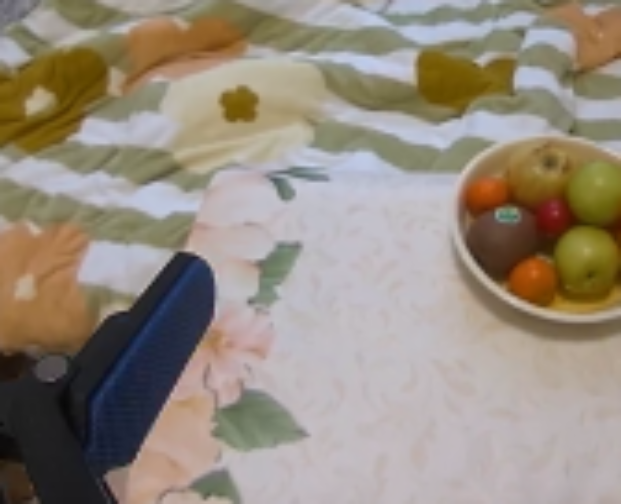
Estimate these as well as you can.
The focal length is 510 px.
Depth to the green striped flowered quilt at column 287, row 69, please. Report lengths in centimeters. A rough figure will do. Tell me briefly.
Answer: 82 cm, roughly.
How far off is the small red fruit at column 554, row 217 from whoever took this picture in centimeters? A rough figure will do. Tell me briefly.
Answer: Around 37 cm.
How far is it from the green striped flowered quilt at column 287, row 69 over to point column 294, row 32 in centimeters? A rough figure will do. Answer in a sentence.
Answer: It's about 16 cm.
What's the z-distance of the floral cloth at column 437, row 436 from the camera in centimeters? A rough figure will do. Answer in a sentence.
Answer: I'd say 34 cm.
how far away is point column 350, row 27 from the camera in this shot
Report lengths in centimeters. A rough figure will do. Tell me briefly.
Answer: About 91 cm from the camera.
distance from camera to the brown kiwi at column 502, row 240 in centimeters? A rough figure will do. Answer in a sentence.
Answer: The depth is 37 cm.
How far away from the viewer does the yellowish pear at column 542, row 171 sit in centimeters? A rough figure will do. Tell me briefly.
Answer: Approximately 39 cm.
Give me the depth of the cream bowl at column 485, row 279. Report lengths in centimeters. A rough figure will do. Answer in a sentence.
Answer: That's 37 cm.
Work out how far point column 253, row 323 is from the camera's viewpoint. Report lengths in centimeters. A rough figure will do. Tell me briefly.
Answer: Roughly 41 cm.
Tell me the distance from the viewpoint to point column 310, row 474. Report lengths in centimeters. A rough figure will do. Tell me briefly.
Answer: About 34 cm.
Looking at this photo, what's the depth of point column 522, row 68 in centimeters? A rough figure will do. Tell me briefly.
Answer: 76 cm from the camera.
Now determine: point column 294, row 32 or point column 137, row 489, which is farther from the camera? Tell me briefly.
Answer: Point column 294, row 32, I'd say.
